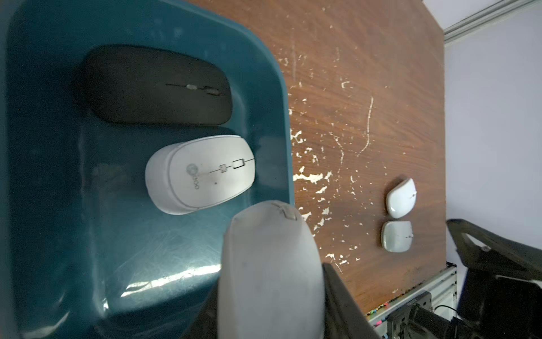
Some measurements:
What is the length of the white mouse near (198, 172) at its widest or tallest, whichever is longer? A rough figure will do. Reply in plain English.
The maximum extent of the white mouse near (198, 172) is roughly 10 cm.
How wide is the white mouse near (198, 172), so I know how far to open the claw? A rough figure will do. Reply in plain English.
The white mouse near (198, 172) is approximately 5 cm in width.
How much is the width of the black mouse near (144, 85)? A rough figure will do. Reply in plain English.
The true width of the black mouse near (144, 85) is 5 cm.
